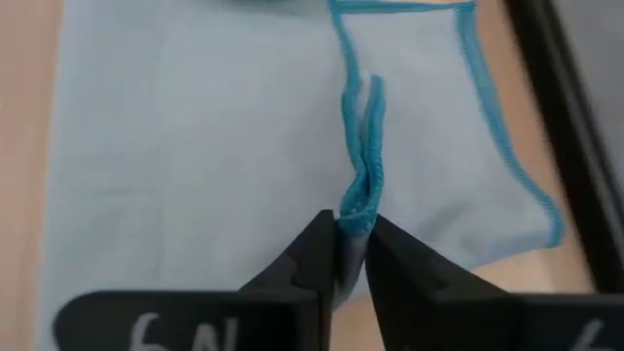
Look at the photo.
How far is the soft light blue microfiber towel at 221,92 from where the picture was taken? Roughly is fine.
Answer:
Approximately 7 in.
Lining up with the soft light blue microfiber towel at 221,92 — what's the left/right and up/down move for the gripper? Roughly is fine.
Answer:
2 in to the left, then 2 in up.
